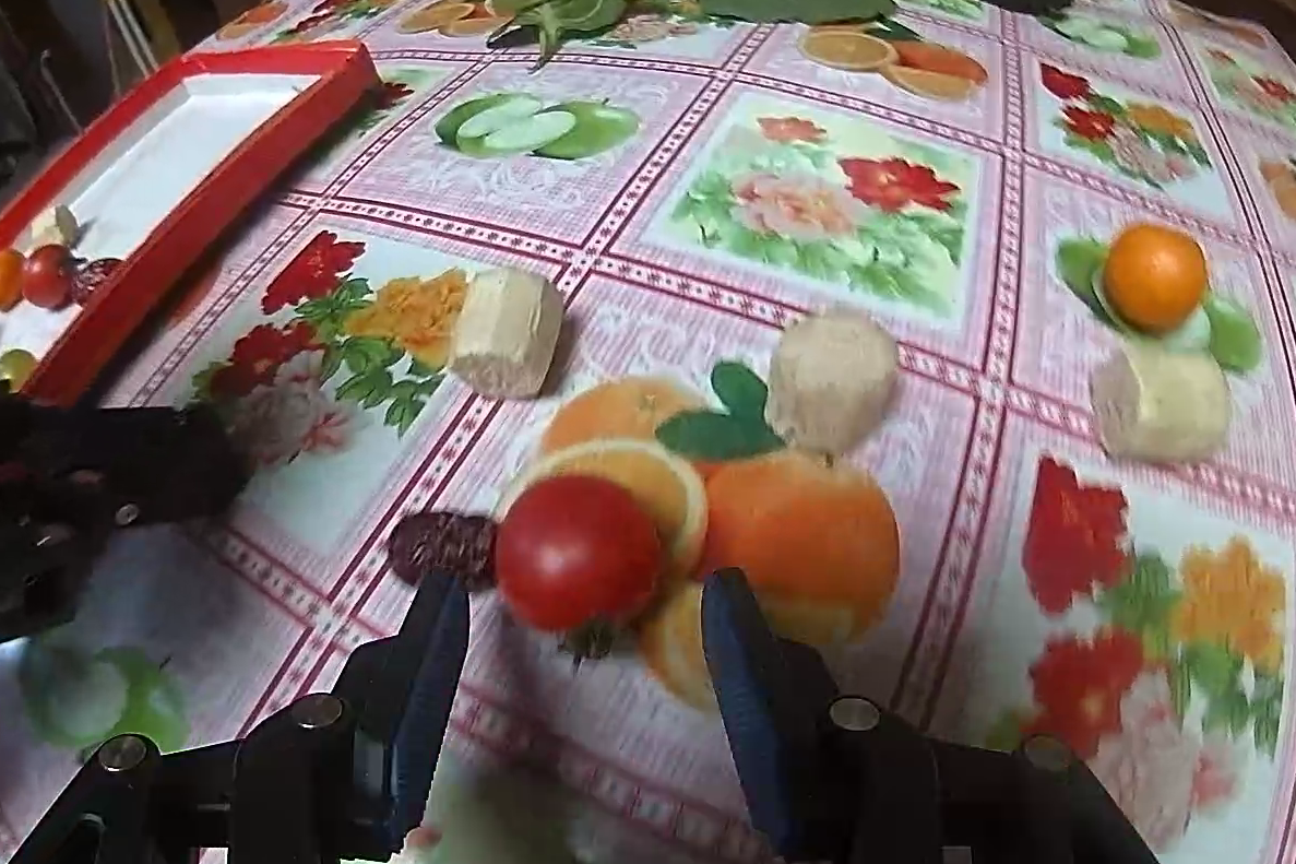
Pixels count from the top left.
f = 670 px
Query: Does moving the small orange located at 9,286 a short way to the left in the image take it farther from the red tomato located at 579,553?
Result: yes
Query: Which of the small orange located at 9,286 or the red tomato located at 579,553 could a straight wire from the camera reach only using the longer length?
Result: the small orange
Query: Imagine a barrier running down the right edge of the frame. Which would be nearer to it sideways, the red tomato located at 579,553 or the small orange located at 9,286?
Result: the red tomato
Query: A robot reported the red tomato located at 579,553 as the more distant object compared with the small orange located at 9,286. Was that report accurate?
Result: no
